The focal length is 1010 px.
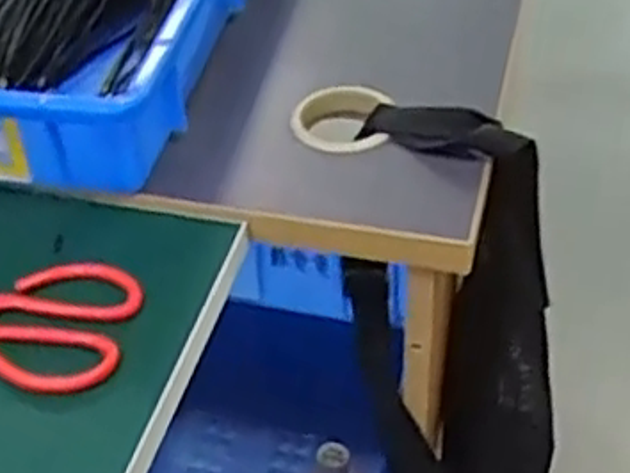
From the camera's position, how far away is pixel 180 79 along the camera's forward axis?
2.032ft

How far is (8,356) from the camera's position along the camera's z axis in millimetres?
515

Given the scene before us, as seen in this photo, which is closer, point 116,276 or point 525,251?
point 116,276

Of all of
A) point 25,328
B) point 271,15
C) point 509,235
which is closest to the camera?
point 25,328

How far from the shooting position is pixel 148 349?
21.46 inches

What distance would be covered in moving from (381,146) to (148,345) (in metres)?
0.19

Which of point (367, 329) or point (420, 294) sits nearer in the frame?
point (420, 294)

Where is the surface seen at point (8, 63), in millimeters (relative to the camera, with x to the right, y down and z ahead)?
(-212, -120, 681)

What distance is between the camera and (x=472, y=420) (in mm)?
767

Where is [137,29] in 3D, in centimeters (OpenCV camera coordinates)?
(-13.5, -15.8, 75.7)

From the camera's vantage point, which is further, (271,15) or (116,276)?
(271,15)

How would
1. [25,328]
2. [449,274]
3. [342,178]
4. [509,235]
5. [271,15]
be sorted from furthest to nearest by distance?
[271,15], [509,235], [342,178], [449,274], [25,328]

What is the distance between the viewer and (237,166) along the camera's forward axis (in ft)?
2.18

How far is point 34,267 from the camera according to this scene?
1.874ft

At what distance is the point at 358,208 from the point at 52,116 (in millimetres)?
215

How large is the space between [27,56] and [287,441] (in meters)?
0.69

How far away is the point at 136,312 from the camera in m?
0.54

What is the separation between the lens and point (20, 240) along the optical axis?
594 mm

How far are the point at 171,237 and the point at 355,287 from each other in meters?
0.14

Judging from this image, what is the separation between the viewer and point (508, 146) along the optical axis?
0.61 m

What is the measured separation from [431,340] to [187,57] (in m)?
0.23

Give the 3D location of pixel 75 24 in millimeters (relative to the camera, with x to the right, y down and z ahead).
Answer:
(-175, -156, 723)

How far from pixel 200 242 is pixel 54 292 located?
9.2 centimetres
